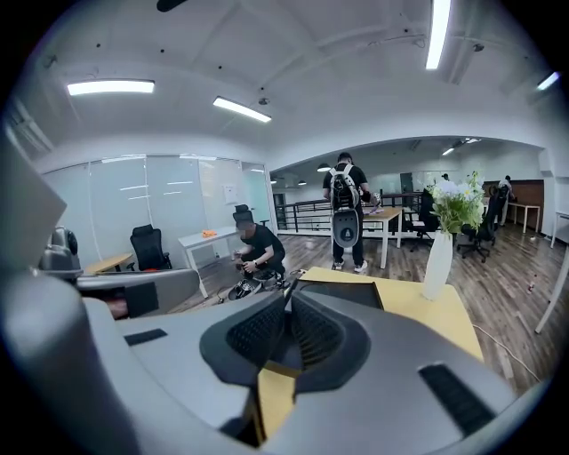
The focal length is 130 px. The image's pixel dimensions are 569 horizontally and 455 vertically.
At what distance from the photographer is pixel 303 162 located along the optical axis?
326.0 cm

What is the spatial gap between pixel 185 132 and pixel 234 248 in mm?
2709

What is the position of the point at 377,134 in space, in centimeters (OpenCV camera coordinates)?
(168.7, -184.0, 205.9)

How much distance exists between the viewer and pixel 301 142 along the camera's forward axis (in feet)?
9.937

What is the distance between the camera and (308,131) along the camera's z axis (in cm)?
283.7

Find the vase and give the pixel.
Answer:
(438, 252)

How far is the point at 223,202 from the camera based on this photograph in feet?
9.106

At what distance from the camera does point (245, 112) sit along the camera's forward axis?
1823 millimetres

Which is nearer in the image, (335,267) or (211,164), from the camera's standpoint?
(335,267)

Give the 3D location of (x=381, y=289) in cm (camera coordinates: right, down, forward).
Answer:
(29.5, 19.7, 37.0)

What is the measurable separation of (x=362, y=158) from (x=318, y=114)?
2468 millimetres

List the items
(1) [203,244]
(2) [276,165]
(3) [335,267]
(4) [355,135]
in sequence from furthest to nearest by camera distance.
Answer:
(2) [276,165], (4) [355,135], (3) [335,267], (1) [203,244]

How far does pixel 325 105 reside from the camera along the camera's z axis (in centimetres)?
235.9

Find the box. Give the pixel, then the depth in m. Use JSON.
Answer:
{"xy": [342, 292], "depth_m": 0.298}

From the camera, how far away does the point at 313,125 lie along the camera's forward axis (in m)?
2.719

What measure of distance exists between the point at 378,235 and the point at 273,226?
112.71 inches

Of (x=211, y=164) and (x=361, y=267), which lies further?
(x=211, y=164)

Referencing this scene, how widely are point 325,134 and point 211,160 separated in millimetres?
2589

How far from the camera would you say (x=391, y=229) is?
2.504 metres
